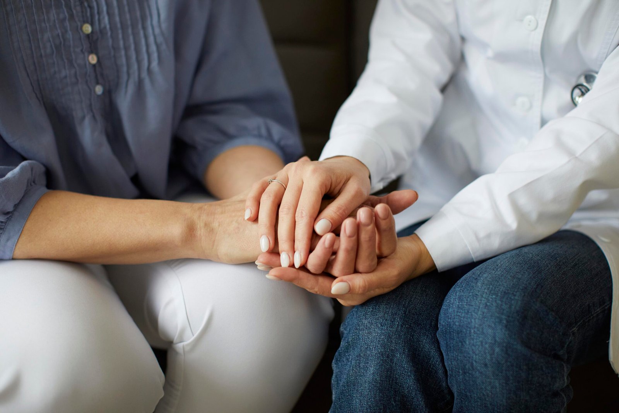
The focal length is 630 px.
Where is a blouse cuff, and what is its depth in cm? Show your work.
Position in the image: (231, 145)
Edge pixels: (195, 160), (275, 143)
Size in the image = √((275 - 195)² + (160 - 143)²) = 82 px
Physical size ≈ 8.0 cm
Distance from the camera = focal length × physical size / size in the image = 630 × 8.0 / 82 = 61.5 cm
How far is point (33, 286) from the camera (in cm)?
45.7
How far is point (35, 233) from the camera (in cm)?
47.6
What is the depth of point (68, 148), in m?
0.551
